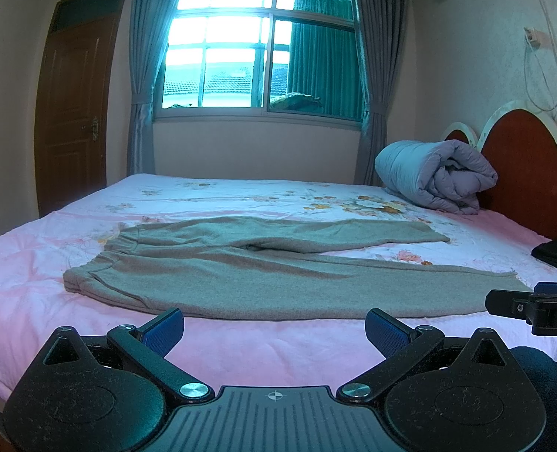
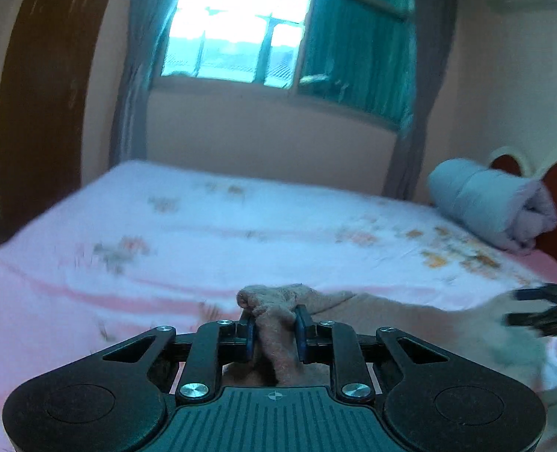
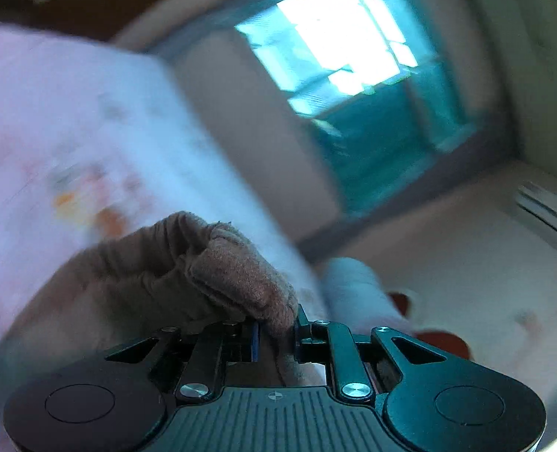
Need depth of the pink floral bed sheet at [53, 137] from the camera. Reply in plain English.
The pink floral bed sheet at [53, 137] sits about 0.25 meters away.

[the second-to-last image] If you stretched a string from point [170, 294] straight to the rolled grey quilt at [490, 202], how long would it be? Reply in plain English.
Straight line: 1.13 meters.

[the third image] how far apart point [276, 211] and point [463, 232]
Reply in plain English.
The distance is about 1.47 meters.

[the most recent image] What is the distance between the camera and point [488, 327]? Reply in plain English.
Around 1.17 meters.

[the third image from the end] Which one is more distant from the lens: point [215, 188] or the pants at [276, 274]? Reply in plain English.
Point [215, 188], I'd say.

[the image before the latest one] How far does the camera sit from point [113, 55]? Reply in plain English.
Roughly 1.17 meters.

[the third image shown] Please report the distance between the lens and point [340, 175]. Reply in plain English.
It's roughly 2.08 meters from the lens.

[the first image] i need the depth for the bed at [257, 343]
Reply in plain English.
Maybe 0.29 meters.

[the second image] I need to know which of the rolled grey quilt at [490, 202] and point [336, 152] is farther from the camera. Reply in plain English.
point [336, 152]

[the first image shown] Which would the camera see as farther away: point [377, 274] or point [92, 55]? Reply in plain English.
Point [92, 55] is further.

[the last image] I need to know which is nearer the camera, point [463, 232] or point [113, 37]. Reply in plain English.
The closer one is point [113, 37].

